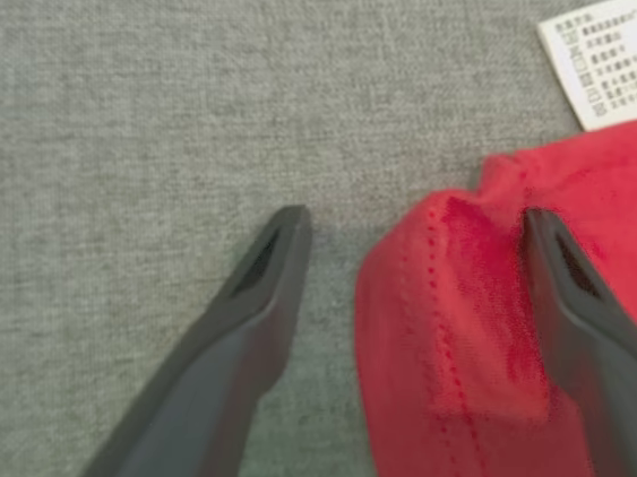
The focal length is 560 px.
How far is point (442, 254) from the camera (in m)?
0.092
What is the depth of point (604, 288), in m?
0.084
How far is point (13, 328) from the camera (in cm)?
8.7
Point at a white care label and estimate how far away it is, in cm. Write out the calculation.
Location: (608, 51)
Endpoints: (592, 5), (633, 119)
Apparent span = √((633 − 592)² + (119 − 5)²) = 121 px
Actual span ≈ 2.5 cm
Distance = focal length × actual span / apparent span = 560 × 2.5 / 121 = 11.6 cm
